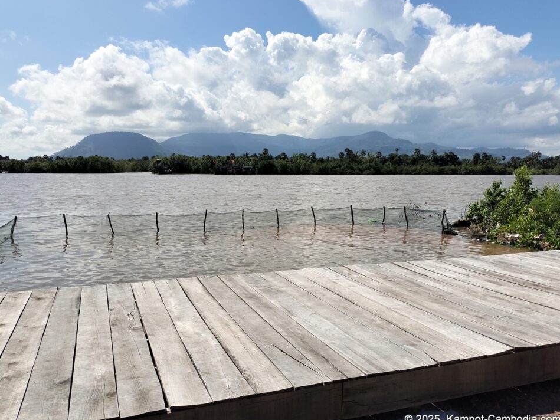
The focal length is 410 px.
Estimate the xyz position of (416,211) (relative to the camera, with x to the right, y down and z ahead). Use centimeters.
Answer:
(899, 10, 2715)

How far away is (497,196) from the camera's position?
23.4 meters

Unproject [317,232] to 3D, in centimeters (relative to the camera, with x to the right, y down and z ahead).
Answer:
(210, 126, 2335)

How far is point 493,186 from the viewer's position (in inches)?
922

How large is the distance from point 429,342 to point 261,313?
1.63 meters

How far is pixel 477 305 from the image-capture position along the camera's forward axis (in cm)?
457

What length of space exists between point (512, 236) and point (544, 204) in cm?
208

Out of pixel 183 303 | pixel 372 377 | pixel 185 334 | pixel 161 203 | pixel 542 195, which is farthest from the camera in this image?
pixel 161 203

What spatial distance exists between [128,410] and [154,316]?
1646 mm

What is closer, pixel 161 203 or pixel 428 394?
pixel 428 394

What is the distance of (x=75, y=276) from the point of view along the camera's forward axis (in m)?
13.4

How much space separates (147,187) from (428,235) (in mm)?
64228

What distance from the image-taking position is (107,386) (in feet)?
9.08

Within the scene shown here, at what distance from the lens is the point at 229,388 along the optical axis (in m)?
2.75

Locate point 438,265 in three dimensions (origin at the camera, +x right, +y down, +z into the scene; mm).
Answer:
(2456, 868, 6422)

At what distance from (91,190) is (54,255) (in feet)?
191

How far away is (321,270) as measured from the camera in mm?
6055

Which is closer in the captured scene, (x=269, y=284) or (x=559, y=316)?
(x=559, y=316)

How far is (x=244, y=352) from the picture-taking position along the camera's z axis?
10.8 ft

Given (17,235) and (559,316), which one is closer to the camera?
(559,316)

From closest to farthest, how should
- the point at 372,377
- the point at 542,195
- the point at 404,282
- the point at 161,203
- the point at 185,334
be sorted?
the point at 372,377
the point at 185,334
the point at 404,282
the point at 542,195
the point at 161,203

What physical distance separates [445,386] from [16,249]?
19.6m

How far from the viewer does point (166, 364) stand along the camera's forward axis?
307 centimetres
